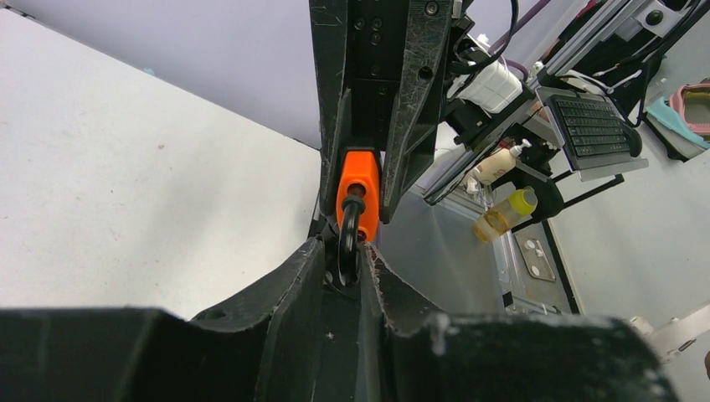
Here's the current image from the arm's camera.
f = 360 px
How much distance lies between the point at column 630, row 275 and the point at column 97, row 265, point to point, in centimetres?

Approx. 257.2 centimetres

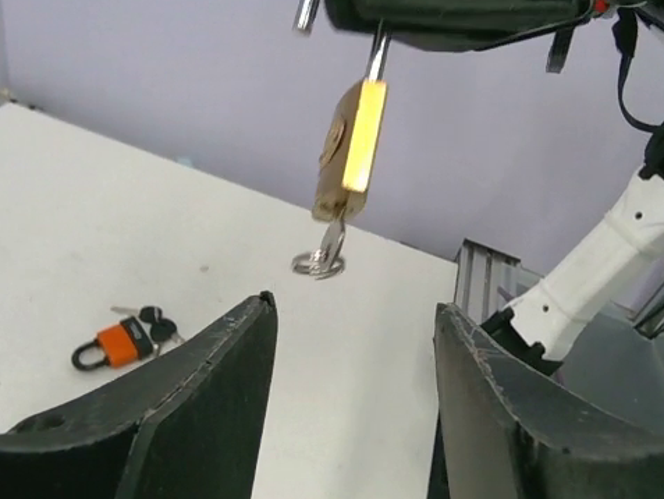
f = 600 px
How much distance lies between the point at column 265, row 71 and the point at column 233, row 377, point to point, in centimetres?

Approx. 77.7 centimetres

